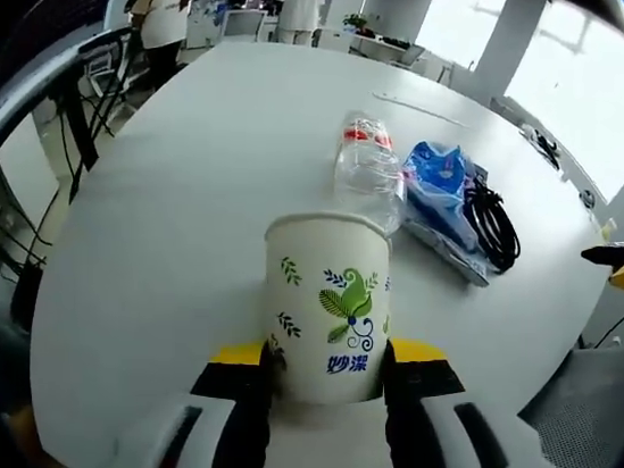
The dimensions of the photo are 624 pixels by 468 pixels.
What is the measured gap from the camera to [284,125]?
0.287m

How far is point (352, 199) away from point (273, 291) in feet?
0.353

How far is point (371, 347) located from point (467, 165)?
11.21 inches

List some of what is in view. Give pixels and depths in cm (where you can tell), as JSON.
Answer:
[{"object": "coiled black cable", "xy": [494, 209]}, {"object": "white table", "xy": [207, 181], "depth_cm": 20.4}, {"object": "white paper cup", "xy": [327, 307], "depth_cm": 8.9}, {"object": "clear plastic bottle", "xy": [368, 165]}, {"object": "blue packet", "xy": [441, 181], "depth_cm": 23.3}]

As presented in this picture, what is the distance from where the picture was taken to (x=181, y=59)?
2.756 metres

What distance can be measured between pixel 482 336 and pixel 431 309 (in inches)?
2.44

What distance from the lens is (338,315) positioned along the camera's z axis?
0.288 feet

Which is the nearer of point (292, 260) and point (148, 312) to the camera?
point (292, 260)

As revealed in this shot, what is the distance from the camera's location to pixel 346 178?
0.187m

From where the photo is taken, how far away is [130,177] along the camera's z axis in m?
0.191

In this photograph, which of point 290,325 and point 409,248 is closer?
point 290,325

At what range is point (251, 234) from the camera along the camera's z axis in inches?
7.06

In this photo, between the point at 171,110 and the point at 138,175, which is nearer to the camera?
the point at 138,175

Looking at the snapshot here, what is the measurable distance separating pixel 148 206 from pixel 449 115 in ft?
2.271

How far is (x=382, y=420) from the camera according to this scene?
111mm

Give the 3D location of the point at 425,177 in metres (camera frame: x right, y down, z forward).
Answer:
(0.122, -0.061, 0.234)

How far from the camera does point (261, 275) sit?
6.33 inches

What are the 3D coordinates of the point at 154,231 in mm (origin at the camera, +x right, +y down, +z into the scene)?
(-128, -3, 163)
